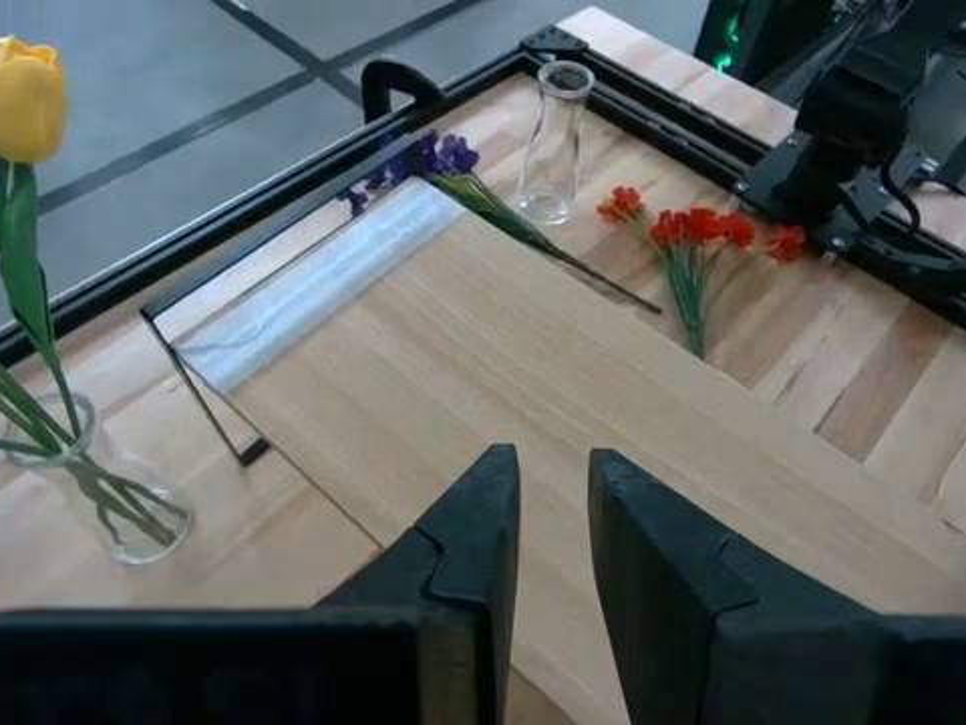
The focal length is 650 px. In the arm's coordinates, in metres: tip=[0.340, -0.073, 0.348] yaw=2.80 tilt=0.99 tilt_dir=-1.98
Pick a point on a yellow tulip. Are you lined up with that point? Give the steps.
Yellow tulip: pixel (11, 99)
Where the gripper would land, going straight down: below the image
Gap right in the image ~ -0.187 m
Gap up in the image ~ 0.171 m
Image right, in the arm's axes = (cos(yaw), sin(yaw)) = (cos(2.80), sin(2.80)) = (-0.942, 0.335)
Image up, in the arm's axes = (-sin(yaw), cos(yaw)) = (-0.335, -0.942)
Move = gap right * image right + gap up * image up = -0.187 * (-0.942, 0.335) + 0.171 * (-0.335, -0.942) = (0.119, -0.224) m
Goal = tip + move = (0.340, -0.073) + (0.119, -0.224) = (0.459, -0.297) m
Distance to move = sqrt(0.119**2 + (-0.224)**2) = 0.254 m
Lined up (within 0.02 m)? 0.254 >= 0.02, so no
